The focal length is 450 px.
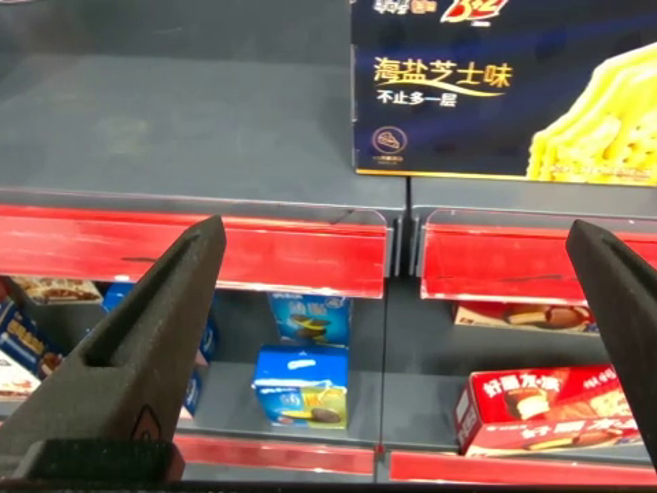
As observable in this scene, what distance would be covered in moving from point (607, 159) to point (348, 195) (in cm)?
13.3

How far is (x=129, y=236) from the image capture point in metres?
0.242

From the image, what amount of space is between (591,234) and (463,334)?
548 mm

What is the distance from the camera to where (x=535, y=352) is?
60.1cm

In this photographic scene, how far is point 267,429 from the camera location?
0.579 meters

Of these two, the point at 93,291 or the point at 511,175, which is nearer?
the point at 511,175

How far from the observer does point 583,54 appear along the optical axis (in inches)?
6.93

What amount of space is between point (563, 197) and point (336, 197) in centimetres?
11.8

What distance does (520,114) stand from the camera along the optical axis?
202 millimetres

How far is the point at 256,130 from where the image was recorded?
10.75 inches

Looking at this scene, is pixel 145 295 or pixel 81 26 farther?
pixel 81 26

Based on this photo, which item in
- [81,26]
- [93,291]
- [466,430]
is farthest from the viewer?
[93,291]

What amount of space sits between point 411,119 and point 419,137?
0.45 inches

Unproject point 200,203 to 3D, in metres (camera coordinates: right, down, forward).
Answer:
(-0.066, -0.022, 0.239)

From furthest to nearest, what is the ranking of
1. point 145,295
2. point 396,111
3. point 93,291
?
point 93,291
point 396,111
point 145,295

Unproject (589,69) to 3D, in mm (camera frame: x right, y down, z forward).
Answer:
(111, -76, 181)

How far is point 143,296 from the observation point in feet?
0.300

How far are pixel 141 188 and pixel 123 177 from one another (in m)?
0.016

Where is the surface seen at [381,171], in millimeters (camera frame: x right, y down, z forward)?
(29, -40, 239)

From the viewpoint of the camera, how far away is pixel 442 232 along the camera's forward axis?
0.219m

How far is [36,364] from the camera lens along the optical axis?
0.564 metres

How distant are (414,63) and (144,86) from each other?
0.200 metres
